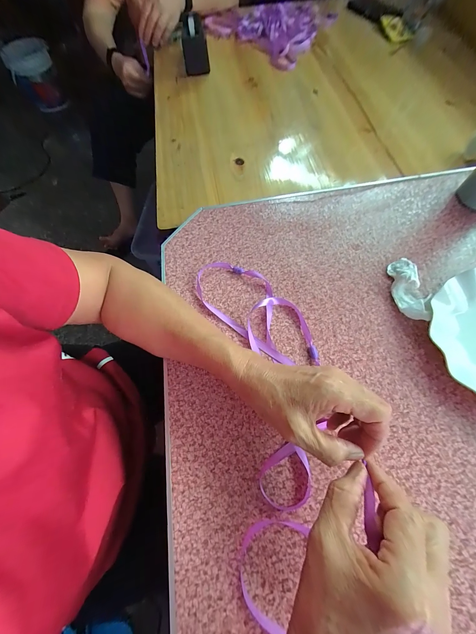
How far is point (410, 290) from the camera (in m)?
0.31
